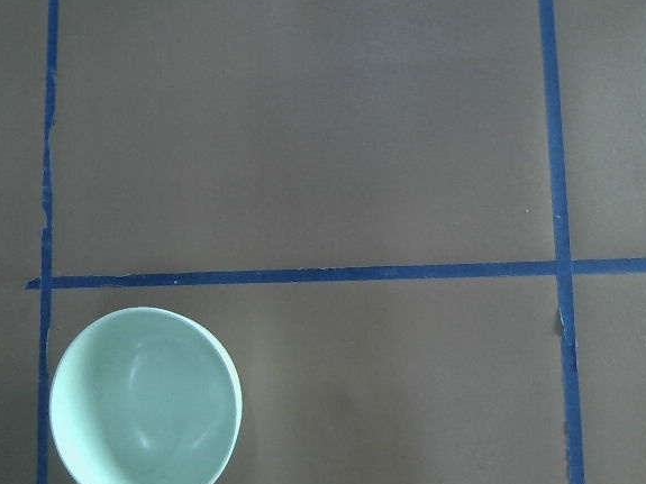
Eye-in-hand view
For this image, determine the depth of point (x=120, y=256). 42 cm.
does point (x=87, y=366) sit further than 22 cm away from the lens Yes.
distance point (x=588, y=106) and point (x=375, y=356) 24 cm.
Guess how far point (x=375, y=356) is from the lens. 38 cm.
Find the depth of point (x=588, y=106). 37 cm.
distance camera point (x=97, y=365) 39 cm.
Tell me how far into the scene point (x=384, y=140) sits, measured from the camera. 39 cm.
